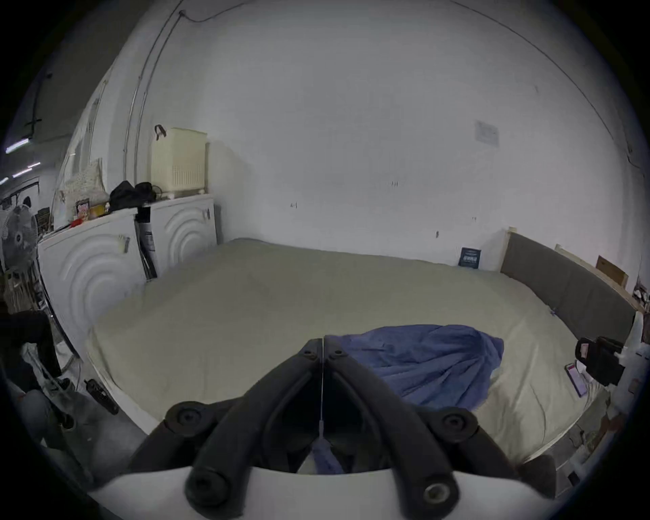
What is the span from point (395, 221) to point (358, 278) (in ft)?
1.791

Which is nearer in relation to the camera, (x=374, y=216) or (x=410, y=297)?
(x=410, y=297)

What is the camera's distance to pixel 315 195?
1.194 meters

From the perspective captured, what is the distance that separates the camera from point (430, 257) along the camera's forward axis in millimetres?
1190

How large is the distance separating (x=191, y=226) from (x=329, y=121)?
1095 mm

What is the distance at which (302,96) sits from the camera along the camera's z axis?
97.0cm

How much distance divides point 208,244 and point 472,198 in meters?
1.847

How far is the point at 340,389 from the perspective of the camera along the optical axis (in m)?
0.072

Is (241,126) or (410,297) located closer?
(410,297)

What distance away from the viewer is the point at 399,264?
1.069 meters

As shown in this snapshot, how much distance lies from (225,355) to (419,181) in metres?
1.285

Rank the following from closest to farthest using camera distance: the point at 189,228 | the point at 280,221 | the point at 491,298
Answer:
1. the point at 491,298
2. the point at 189,228
3. the point at 280,221

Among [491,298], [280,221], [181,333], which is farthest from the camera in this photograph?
[280,221]

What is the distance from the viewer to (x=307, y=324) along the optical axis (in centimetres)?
53.1

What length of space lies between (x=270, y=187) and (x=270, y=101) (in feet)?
2.145

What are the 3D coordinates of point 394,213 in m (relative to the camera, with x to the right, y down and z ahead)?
(0.435, -0.302, 1.143)

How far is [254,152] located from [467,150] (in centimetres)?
145.8

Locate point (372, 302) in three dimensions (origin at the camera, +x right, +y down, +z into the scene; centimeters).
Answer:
(16.9, 14.9, 66.5)

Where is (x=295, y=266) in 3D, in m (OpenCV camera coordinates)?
(-0.149, 0.028, 0.933)

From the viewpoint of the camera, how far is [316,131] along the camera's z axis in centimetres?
104.9

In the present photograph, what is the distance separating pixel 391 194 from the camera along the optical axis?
1.108 m

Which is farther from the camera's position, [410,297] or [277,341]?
[410,297]

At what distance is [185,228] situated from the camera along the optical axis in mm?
953
